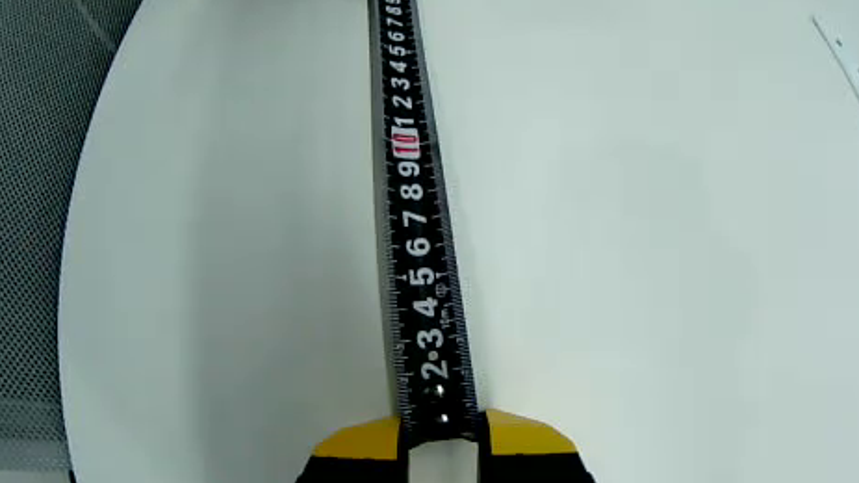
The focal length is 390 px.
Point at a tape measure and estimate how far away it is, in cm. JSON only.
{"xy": [427, 344], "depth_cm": 11.8}
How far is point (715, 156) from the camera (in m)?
0.153
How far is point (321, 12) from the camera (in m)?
0.180
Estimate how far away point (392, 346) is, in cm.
13.3
